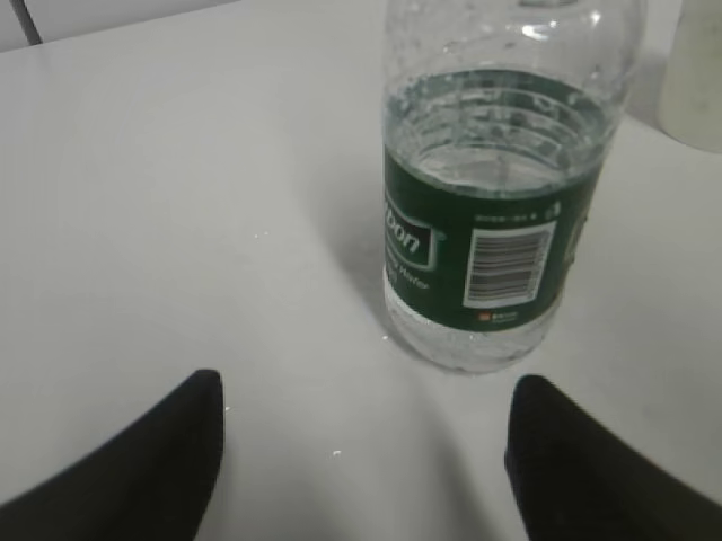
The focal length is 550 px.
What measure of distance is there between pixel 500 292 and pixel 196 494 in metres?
0.085

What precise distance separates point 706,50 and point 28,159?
0.322 meters

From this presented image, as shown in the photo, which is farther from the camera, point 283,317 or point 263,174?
point 263,174

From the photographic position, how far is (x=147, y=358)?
0.629 ft

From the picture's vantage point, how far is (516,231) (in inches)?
5.07

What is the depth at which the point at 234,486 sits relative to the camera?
0.158 meters

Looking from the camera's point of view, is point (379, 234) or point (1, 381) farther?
point (379, 234)

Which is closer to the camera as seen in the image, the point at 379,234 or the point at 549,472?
the point at 549,472

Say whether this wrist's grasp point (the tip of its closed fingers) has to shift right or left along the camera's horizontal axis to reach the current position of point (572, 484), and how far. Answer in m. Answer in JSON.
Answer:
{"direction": "right", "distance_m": 0.032}

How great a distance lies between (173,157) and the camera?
0.926 feet

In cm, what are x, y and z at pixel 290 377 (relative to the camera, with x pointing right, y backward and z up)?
(-2.3, -18.4, -4.1)

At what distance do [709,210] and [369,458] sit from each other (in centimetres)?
17.7

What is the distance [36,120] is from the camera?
1.034 feet

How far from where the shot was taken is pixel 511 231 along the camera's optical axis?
0.129 meters

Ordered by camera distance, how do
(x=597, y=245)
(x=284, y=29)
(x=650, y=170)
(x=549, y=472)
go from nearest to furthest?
(x=549, y=472) < (x=597, y=245) < (x=650, y=170) < (x=284, y=29)

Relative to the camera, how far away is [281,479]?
0.520 feet

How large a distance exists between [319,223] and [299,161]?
4.9 cm

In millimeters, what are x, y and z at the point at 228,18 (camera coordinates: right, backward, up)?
(-98, -411, 172)

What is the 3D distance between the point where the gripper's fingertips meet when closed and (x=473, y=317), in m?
0.045

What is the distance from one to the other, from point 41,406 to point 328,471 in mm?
97

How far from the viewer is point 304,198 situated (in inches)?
9.92

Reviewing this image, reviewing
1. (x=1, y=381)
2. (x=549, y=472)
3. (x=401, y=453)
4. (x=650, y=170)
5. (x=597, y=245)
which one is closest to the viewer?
(x=549, y=472)

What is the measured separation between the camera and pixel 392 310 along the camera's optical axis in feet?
0.602

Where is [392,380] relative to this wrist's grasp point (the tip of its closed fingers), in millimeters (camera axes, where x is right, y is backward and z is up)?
(8, -60, -10)

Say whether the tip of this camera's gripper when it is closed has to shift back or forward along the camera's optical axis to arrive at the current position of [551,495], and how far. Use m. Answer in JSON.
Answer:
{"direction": "back", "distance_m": 0.023}

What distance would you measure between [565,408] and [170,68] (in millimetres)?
334

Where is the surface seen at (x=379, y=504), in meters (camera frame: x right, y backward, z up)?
(0.005, -0.152, -0.069)
